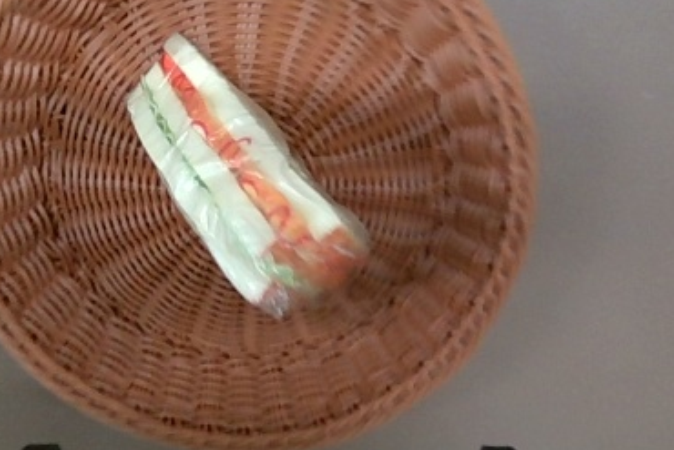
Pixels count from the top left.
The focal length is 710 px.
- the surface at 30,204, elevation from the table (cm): 1.9
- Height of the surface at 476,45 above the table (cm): 5.3
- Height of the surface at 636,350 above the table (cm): 0.0
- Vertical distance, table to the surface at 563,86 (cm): 0.0
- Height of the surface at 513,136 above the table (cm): 5.5
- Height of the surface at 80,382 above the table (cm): 5.5
